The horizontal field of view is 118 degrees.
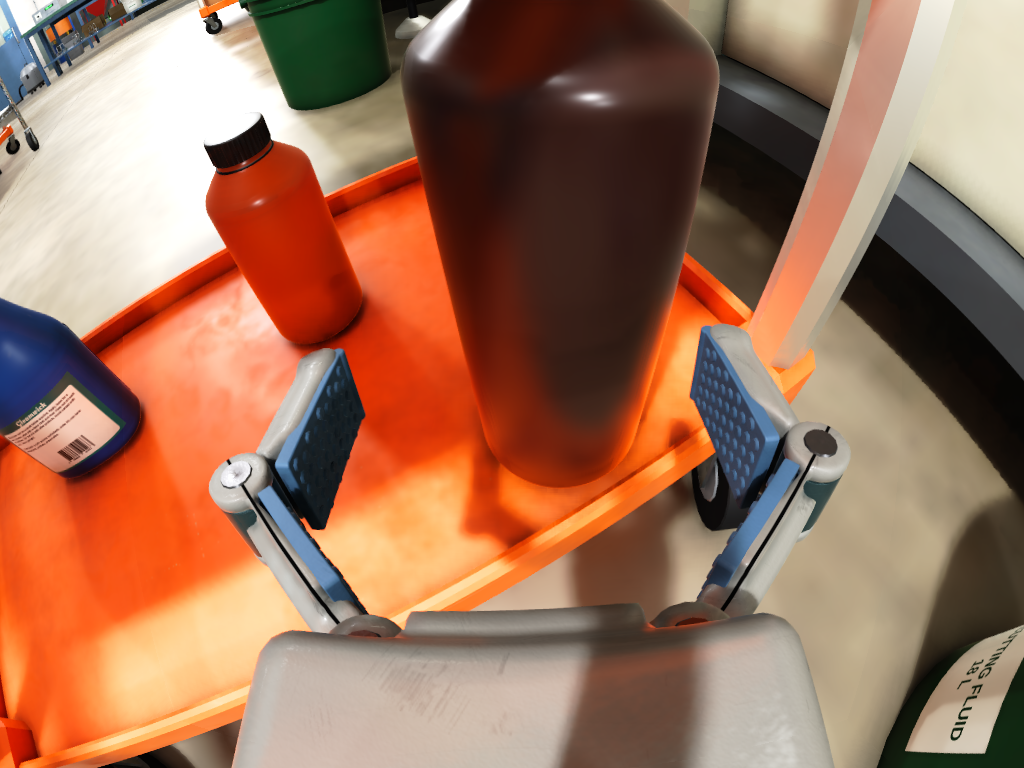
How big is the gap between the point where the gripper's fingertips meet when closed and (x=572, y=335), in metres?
0.026

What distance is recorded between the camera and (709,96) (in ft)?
0.331

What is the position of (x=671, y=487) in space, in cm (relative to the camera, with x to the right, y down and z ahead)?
(14.1, 9.1, 41.7)

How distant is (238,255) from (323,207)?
6.1cm

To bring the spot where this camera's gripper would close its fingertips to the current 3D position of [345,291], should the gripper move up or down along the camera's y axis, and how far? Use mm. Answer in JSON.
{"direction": "up", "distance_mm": 60}

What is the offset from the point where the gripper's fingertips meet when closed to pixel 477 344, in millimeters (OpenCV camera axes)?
(-16, -10, 44)

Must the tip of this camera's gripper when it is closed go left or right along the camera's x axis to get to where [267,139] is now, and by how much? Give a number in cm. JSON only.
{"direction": "left", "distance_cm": 14.2}

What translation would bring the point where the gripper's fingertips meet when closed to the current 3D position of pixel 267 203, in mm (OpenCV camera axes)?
(-139, -96, 104)

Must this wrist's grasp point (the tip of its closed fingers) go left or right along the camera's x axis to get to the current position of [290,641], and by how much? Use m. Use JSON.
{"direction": "left", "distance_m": 0.031}

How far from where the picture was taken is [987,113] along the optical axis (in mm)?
252

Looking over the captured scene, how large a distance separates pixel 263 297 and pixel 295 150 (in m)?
0.099

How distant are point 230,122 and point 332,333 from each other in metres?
0.162

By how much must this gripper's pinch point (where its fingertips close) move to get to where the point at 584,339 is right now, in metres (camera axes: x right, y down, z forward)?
(0.020, -0.010, 0.020)

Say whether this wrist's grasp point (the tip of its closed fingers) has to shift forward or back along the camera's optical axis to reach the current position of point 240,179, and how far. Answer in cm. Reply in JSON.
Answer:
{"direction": "forward", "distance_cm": 9.6}

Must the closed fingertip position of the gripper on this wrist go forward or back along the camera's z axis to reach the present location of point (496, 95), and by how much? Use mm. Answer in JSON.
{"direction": "back", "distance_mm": 43}

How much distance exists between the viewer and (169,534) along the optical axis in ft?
0.864

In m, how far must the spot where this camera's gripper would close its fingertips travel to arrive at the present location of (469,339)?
0.054

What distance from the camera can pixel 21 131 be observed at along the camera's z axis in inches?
80.69

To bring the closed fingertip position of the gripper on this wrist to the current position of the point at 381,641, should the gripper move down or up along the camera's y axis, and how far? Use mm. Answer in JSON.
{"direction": "down", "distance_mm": 36}

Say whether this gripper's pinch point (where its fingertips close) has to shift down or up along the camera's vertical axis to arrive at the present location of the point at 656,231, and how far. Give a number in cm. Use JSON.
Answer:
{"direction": "up", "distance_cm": 3.7}
